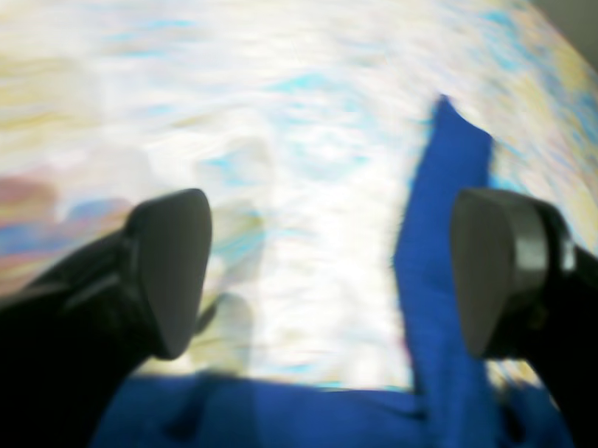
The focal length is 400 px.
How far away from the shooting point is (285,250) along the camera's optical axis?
251 mm

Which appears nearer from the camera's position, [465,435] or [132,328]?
[132,328]

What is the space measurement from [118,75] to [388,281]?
20.9cm

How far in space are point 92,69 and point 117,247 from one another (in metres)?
0.19

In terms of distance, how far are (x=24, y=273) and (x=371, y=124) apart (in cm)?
24.2

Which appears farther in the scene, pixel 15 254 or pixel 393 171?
pixel 393 171

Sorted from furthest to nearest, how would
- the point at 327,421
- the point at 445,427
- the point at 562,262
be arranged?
1. the point at 445,427
2. the point at 327,421
3. the point at 562,262

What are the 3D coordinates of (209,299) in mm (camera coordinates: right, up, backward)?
(-47, -41, -221)

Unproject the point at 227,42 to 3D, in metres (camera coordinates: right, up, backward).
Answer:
(-0.045, 0.118, -0.272)

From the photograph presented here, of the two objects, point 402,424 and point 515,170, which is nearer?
point 402,424

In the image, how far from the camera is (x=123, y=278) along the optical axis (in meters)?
0.07

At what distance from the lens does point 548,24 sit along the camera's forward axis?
1.818 ft

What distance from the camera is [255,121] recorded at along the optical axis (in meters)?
0.27

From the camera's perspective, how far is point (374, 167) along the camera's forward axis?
0.31 m

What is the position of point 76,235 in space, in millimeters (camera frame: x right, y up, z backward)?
(-103, -6, -200)

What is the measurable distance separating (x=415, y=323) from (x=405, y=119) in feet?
0.57

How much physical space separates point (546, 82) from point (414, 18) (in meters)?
0.24

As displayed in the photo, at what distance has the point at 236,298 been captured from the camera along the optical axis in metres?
0.23

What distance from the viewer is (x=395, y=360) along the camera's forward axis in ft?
0.87

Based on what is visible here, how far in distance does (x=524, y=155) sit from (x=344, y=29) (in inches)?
9.75

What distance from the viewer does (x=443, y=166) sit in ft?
1.13

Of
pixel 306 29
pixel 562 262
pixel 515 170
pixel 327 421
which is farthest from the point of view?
pixel 515 170

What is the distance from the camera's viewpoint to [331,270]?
0.26 m
